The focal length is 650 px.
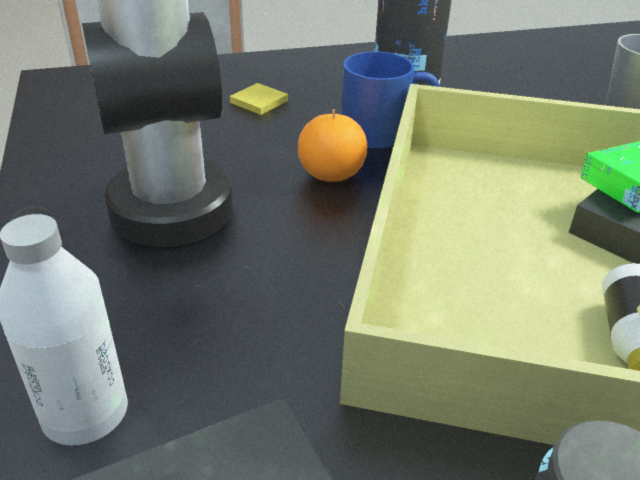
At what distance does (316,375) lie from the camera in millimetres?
494

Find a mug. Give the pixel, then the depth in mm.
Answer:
(378, 94), 730 mm

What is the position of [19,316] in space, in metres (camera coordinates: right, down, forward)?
(-0.172, 0.044, 0.372)

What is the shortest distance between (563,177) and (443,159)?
13.3 cm

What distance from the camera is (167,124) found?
0.561 m

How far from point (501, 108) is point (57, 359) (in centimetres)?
53.5

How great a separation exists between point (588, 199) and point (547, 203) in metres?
0.058

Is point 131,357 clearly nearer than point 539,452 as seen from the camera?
No

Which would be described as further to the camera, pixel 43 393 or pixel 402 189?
pixel 402 189

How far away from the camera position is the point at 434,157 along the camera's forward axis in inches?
29.58

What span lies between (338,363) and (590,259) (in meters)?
0.271

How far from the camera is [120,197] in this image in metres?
0.615

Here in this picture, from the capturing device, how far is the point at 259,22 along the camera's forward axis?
3.687m

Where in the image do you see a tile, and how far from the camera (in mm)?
(259,98), 850 mm

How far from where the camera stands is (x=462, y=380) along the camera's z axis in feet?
1.415

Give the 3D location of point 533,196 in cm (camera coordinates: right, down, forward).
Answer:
(22.6, -4.6, 69.1)

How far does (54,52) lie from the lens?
10.736 ft

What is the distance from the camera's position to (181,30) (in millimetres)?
529
